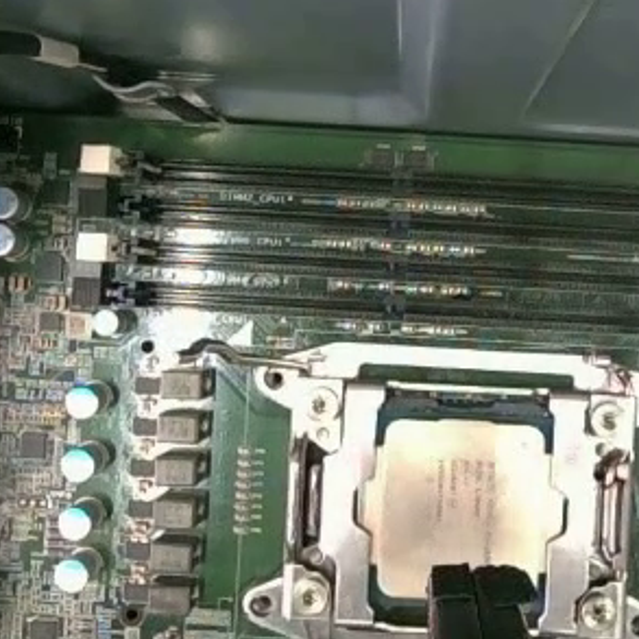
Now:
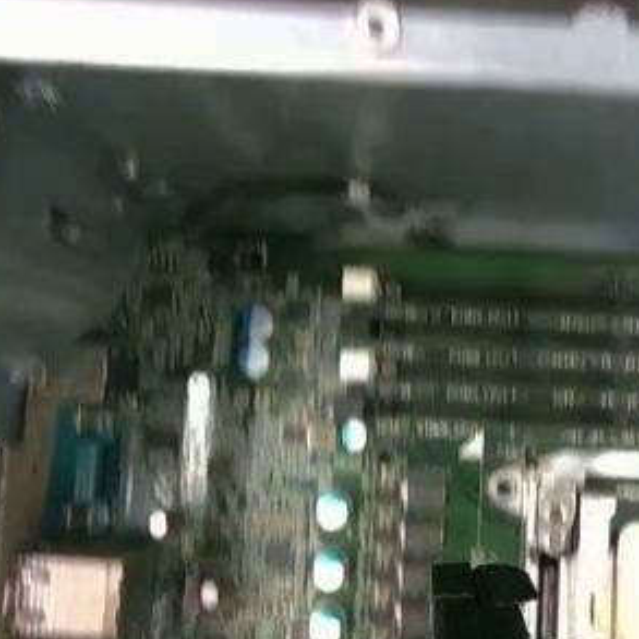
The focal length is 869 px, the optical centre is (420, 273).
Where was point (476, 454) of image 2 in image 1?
[244, 344]
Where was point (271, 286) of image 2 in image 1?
[27, 164]
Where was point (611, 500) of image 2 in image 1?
[380, 393]
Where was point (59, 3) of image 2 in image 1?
out of view
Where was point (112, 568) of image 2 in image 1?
out of view
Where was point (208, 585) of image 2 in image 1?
out of view
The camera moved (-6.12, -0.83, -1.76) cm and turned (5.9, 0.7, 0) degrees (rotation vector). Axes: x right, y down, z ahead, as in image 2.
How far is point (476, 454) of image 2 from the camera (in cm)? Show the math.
Match in image 1: (244, 344)
Lens distortion: small
With the camera's turn undone = (244, 344) rotated by (-5.9, -0.7, 0) degrees = (230, 435)
Shift in x = 230 - 476 = -246 px
Pixels from centre = 230 - 420 = -190 px
Depth = (focal length * move right - pixels from centre * move ahead) / shift = (869 * (-6.12) - (-190) * (-1.76)) / (-246) = (-5318.28 - 334.4) / (-246) = -5652.68 / (-246) = 23.0 cm
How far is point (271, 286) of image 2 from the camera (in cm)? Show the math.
Match in image 1: (27, 164)
Lens distortion: small
With the camera's turn undone = (27, 164) rotated by (-5.9, -0.7, 0) degrees = (17, 254)
Shift in x = 17 - 271 = -254 px
Pixels from centre = 17 - 420 = -403 px
Depth = (focal length * move right - pixels from centre * move ahead) / shift = (869 * (-6.12) - (-403) * (-1.76)) / (-254) = (-5318.28 - 709.28) / (-254) = -6027.56 / (-254) = 23.7 cm
